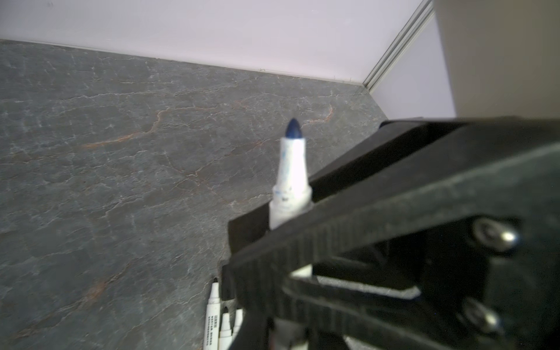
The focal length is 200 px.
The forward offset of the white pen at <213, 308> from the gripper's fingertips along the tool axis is 6.5 centimetres.
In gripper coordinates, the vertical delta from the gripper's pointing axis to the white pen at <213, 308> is 12.4 centimetres down.
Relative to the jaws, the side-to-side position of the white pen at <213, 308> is 7.3 centimetres to the left.
